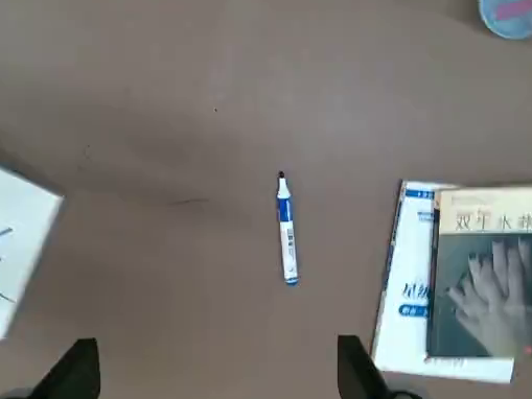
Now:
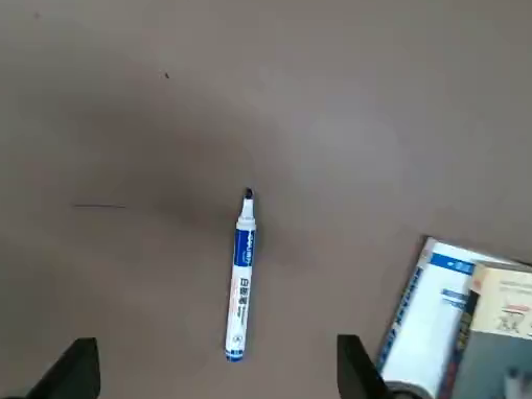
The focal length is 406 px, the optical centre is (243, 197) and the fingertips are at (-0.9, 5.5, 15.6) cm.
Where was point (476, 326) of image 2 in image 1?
[441, 230]
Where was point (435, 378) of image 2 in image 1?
[425, 271]
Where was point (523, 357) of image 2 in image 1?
[476, 244]
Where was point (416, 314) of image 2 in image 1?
[404, 232]
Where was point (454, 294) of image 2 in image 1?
[425, 213]
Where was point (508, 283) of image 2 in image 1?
[457, 199]
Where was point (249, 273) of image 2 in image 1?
[291, 225]
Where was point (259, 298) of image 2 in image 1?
[301, 239]
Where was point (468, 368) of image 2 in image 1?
[443, 259]
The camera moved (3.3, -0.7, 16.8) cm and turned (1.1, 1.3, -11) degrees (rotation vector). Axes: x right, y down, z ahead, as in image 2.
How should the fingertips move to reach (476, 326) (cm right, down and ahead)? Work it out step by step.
In image 1: (441, 230)
Lens distortion: small
With the camera's turn undone = (441, 230) rotated by (-1.1, -1.3, 11) degrees = (420, 273)
Parallax in x = 420 - 476 = -56 px
Pixels from centre = 420 - 243 = 177 px
Depth = (focal length · move right - pixels from centre · move ahead) / parallax = (406 · 3.3 - 177 · 16.8) / (-56) = (1339.8 - 2973.6) / (-56) = -1633.8 / (-56) = 29.2 cm
Right of the camera ≈ 16.9 cm
Down from the camera ≈ 9.4 cm
Offset = (right, down, depth) - fingertips = (16.9, 9.4, 29.2) - (-0.9, 5.5, 15.6) = (17.8, 3.9, 13.6) cm
Would closing now pinch that exact spot? no
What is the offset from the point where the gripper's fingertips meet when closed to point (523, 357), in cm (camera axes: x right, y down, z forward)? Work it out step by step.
In image 1: (476, 244)
Lens distortion: small
With the camera's turn undone = (476, 244) rotated by (-1.1, -1.3, 11) degrees = (451, 294)
Parallax in x = 451 - 523 = -72 px
Pixels from centre = 451 - 243 = 208 px
Depth = (focal length · move right - pixels from centre · move ahead) / parallax = (406 · 3.3 - 208 · 16.8) / (-72) = (1339.8 - 3494.4) / (-72) = -2154.6 / (-72) = 29.9 cm
Right of the camera ≈ 20.8 cm
Down from the camera ≈ 12.0 cm
Offset = (right, down, depth) - fingertips = (20.8, 12.0, 29.9) - (-0.9, 5.5, 15.6) = (21.7, 6.5, 14.3) cm
Would closing now pinch that exact spot? no
